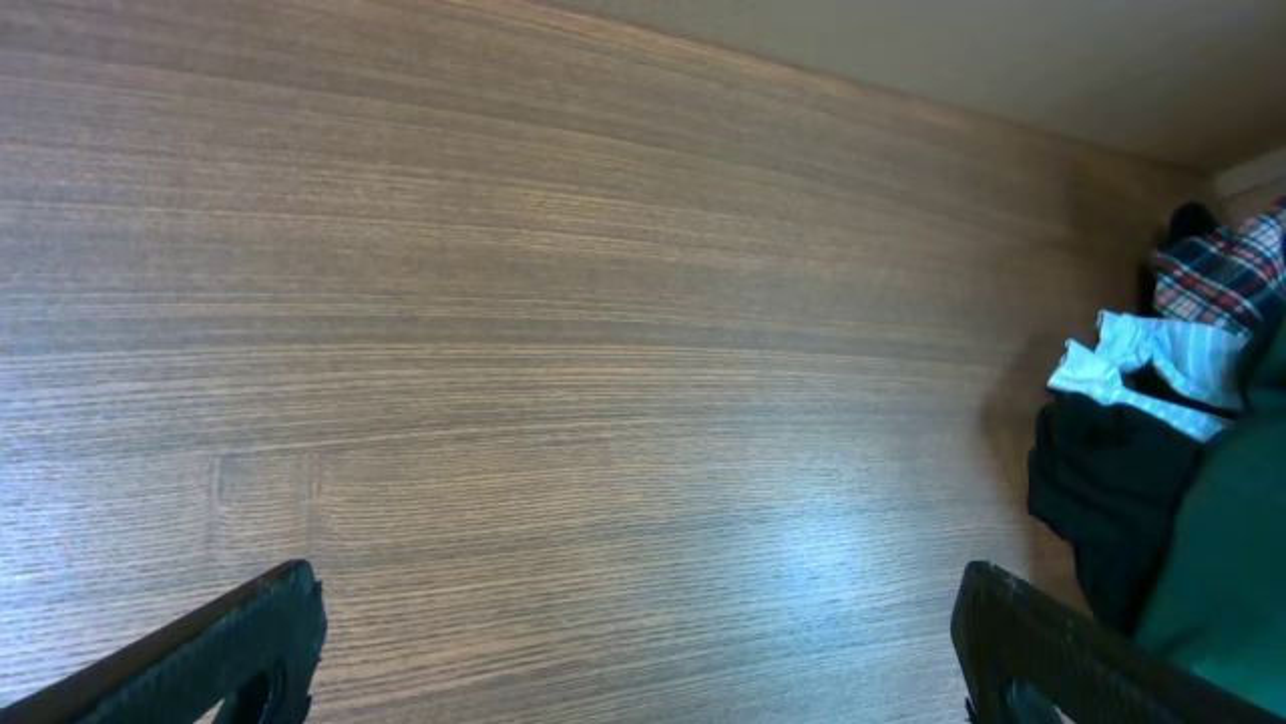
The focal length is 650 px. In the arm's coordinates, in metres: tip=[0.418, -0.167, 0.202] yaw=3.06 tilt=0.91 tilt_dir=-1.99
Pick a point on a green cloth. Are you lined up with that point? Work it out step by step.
Green cloth: at (1212, 626)
Spot straight below the gripper: (441, 613)
Offset right in the picture ≈ 0.423 m
Offset up in the picture ≈ 0.000 m
Picture right, in the arm's axes = (cos(yaw), sin(yaw)) = (cos(3.06), sin(3.06)) = (-0.997, 0.082)
Picture up, in the arm's axes = (-sin(yaw), cos(yaw)) = (-0.082, -0.997)
Move = offset right × picture right + offset up × picture up = 0.423 × (-0.997, 0.082) + 0.000 × (-0.082, -0.997) = (-0.422, 0.035) m
New position = tip + move = (0.418, -0.167) + (-0.422, 0.035) = (-0.004, -0.132) m
Distance to move = √((-0.422)² + 0.035²) = 0.423 m
Lined up (within 0.02 m)? 0.423 ≥ 0.02, so no
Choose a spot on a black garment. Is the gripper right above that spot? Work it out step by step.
Black garment: at (1110, 461)
Spot straight below the gripper: (441, 613)
Offset right in the picture ≈ 0.406 m
Offset up in the picture ≈ 0.099 m
Picture right, in the arm's axes = (cos(yaw), sin(yaw)) = (cos(3.06), sin(3.06)) = (-0.997, 0.082)
Picture up, in the arm's axes = (-sin(yaw), cos(yaw)) = (-0.082, -0.997)
Move = offset right × picture right + offset up × picture up = 0.406 × (-0.997, 0.082) + 0.099 × (-0.082, -0.997) = (-0.413, -0.065) m
New position = tip + move = (0.418, -0.167) + (-0.413, -0.065) = (0.005, -0.232) m
Distance to move = √((-0.413)² + (-0.065)²) = 0.418 m
Lined up (within 0.02 m)? 0.418 ≥ 0.02, so no
